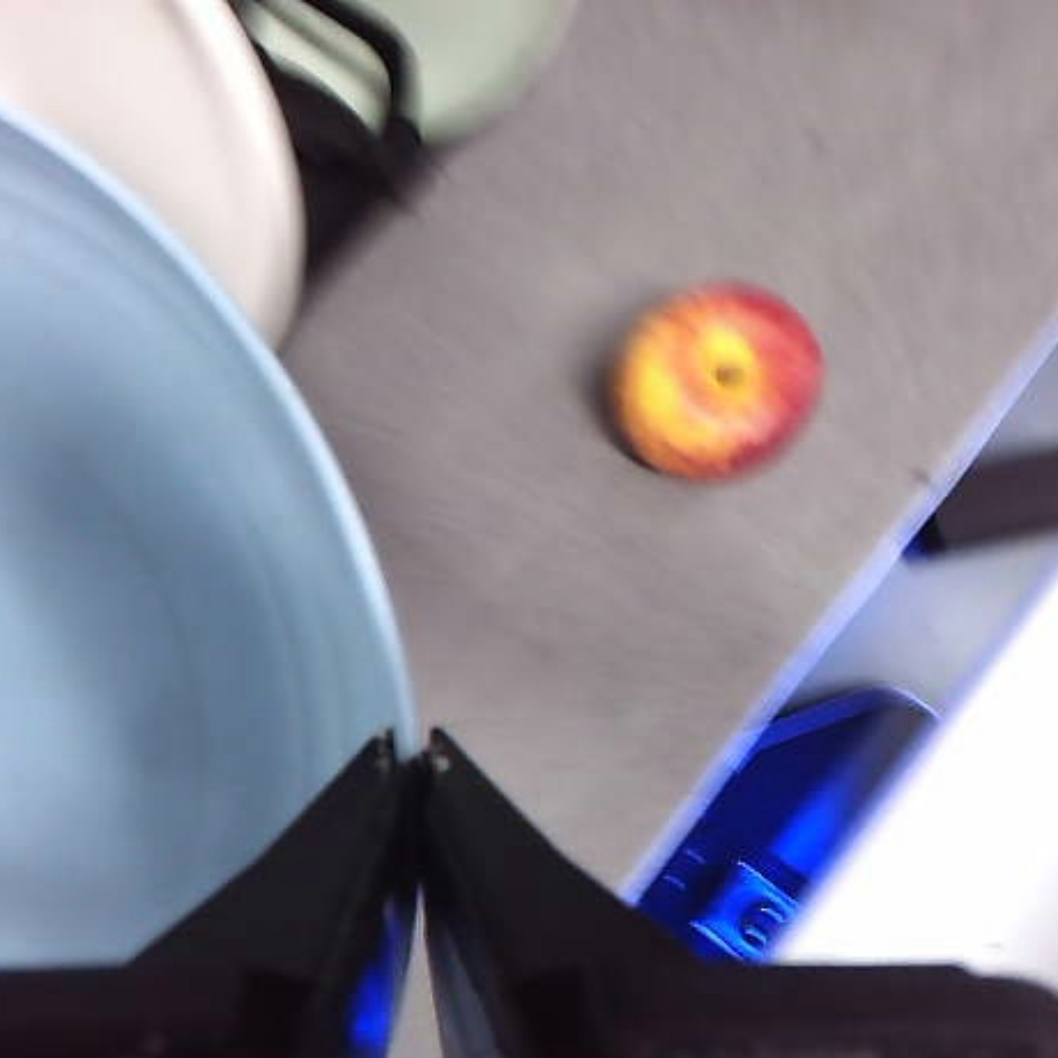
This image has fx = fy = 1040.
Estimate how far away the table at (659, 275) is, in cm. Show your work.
Real span ≈ 24.4 cm
Endpoints: (488, 138), (932, 493)
Span in pixels = √((932 − 488)² + (493 − 138)²) = 568 px
Depth = focal length × real span / span in pixels = 1040 × 24.4 / 568 = 44.7 cm
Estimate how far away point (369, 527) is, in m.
0.425
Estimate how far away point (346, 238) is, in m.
0.468
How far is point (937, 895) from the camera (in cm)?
38.5
